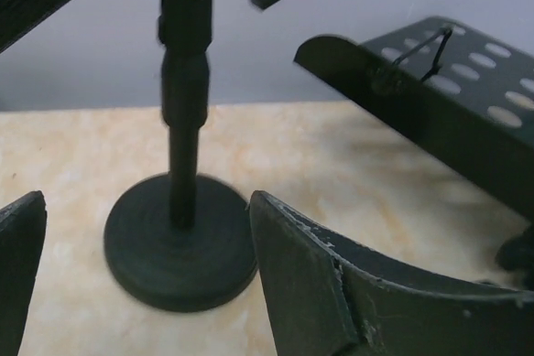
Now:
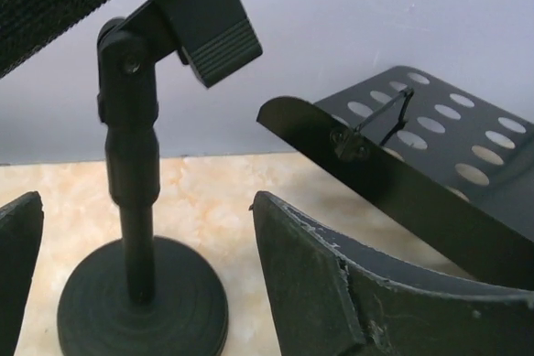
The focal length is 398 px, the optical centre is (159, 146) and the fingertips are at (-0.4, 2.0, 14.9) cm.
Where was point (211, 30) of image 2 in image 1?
out of view
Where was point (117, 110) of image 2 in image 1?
[176, 30]
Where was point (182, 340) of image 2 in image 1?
[220, 260]
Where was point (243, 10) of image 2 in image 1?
out of view
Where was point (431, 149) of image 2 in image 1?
[465, 93]
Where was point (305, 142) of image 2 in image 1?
[341, 80]
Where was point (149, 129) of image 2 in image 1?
[202, 53]
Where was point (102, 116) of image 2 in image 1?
[161, 38]
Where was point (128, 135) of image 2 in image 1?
[183, 58]
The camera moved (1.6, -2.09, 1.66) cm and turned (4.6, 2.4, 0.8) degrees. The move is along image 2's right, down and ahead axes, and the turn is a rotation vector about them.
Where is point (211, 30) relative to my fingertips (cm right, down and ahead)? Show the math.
In image 1: out of view, so can't triangulate
Estimated depth ≈ 13.7 cm
Right of the camera = (x - centre x) × depth / focal length = (211 - 159) × 13.7 / 398 = 1.8 cm
Down from the camera = (y - centre y) × depth / focal length = (30 - 146) × 13.7 / 398 = -4.0 cm
Offset = (right, down, depth) - fingertips = (1.8, -4.0, 13.7) - (-0.4, 2.0, 14.9) = (2.2, -6.0, -1.2) cm
Between the fingers? no
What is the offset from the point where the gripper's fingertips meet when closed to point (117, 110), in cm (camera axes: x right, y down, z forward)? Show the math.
In image 1: (176, 30)
Lens distortion: small
Corrected for the turn = (176, 30) rotated by (-4.6, -2.4, -0.8) degrees = (158, 64)
Shift in y = 64 - 110 = -46 px
Pixels from centre = 64 - 146 = -82 px
Depth = (focal length × move down - pixels from centre × move ahead) / shift = (398 × (-2.09) - (-82) × 1.66) / (-46) = (-831.82 - (-136.12)) / (-46) = -695.7 / (-46) = 15.1 cm
Right of the camera = (x - centre x) × depth / focal length = (117 - 159) × 15.1 / 398 = -1.6 cm
Down from the camera = (y - centre y) × depth / focal length = (110 - 146) × 15.1 / 398 = -1.4 cm
Offset = (right, down, depth) - fingertips = (-1.6, -1.4, 15.1) - (-0.4, 2.0, 14.9) = (-1.2, -3.4, 0.2) cm
Between the fingers? no
